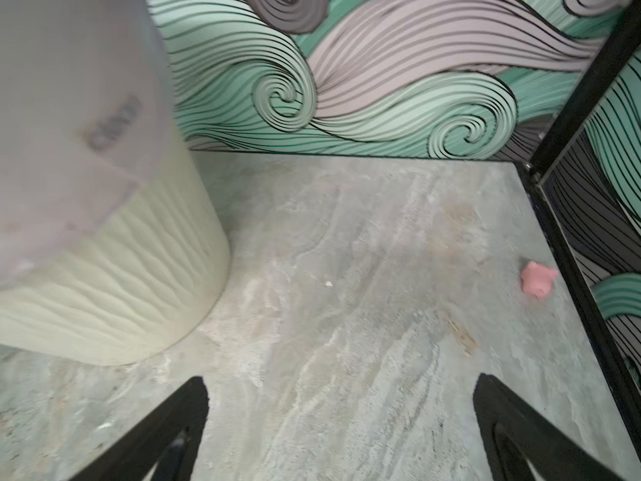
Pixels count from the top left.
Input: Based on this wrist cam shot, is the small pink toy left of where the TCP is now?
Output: No.
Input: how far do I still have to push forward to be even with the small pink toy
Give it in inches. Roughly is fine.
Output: About 8 inches, forward only.
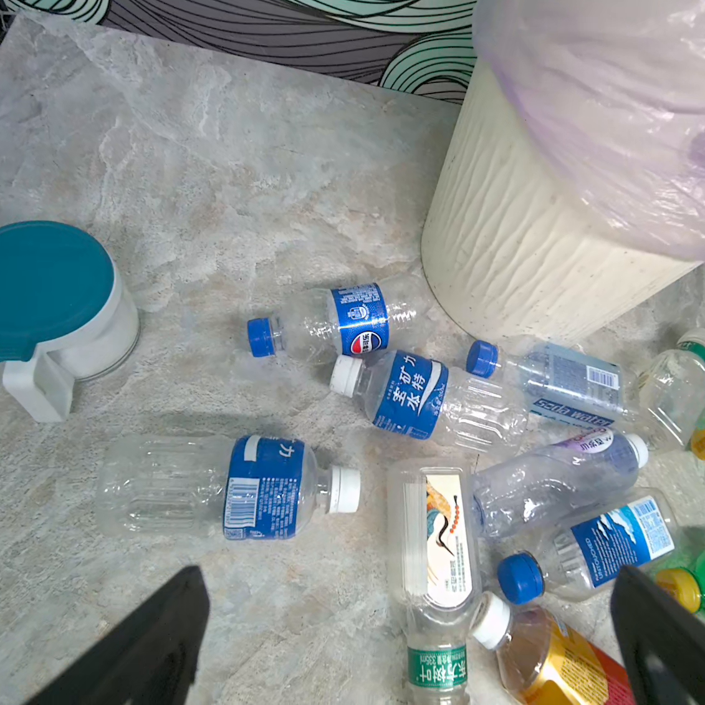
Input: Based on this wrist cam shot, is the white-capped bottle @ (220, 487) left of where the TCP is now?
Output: Yes.
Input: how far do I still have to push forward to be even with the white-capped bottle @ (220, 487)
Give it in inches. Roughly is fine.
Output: About 6 inches, forward only.
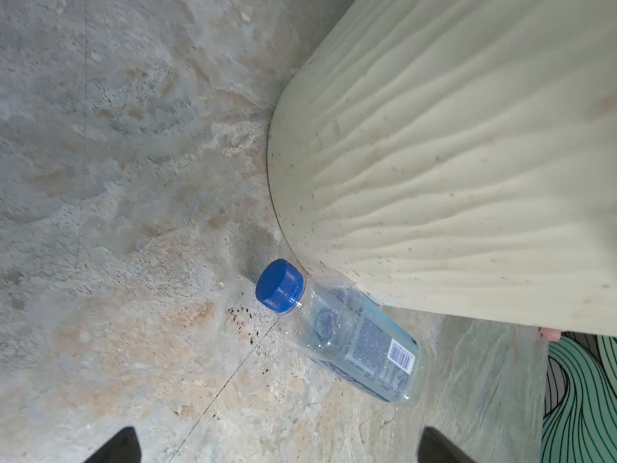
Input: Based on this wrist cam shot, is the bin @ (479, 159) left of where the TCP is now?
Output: No.
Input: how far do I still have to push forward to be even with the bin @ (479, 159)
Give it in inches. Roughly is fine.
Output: About 2 inches, forward only.
